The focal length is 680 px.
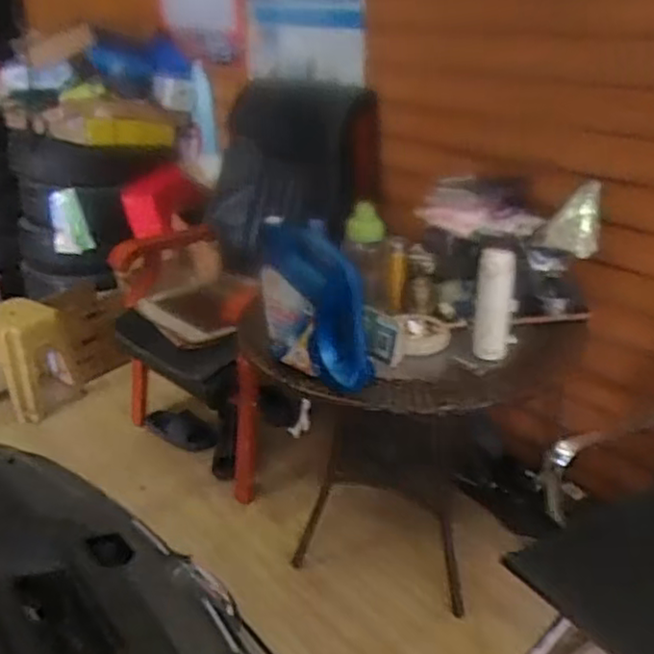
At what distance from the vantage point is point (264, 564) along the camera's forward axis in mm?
1870

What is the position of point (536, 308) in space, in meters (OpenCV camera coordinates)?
(0.484, -0.043, 1.576)

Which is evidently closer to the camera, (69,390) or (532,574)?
(532,574)

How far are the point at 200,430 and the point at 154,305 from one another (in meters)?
0.510

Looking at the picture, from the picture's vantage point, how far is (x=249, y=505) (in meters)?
2.034

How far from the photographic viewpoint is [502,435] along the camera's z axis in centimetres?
208.7

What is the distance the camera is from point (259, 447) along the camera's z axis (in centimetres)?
201.1

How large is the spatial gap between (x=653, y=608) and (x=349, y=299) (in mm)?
781

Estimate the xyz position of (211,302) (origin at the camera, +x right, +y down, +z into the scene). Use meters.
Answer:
(-0.382, -0.081, 2.246)

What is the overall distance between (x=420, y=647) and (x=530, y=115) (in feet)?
4.233

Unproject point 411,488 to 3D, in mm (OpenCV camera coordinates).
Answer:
(258, 494, 2087)

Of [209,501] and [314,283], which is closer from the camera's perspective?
[314,283]

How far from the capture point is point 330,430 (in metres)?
2.040

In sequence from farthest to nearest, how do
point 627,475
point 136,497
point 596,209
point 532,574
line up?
point 136,497 > point 627,475 > point 596,209 > point 532,574

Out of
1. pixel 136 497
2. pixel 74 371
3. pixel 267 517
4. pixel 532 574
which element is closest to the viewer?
pixel 532 574

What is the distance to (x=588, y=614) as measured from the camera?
47.47 inches

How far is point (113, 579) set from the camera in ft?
2.826

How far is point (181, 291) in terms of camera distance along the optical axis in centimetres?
238.2

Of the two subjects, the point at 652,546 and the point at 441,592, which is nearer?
the point at 652,546

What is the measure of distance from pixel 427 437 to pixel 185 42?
178.9 cm

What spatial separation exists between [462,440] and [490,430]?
90 mm

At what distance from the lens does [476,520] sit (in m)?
1.967

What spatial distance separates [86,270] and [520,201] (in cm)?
180.6
